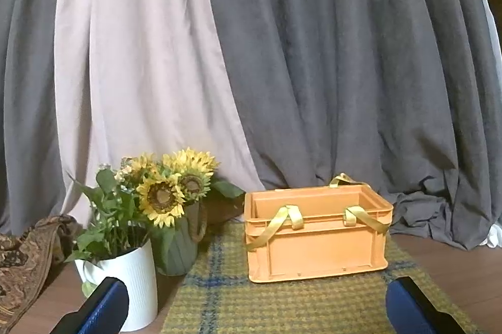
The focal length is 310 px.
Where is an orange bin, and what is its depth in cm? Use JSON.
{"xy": [318, 231], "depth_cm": 57.3}
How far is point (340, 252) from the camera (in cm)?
59.7
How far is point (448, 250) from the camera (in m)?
0.654
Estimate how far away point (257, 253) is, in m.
0.592
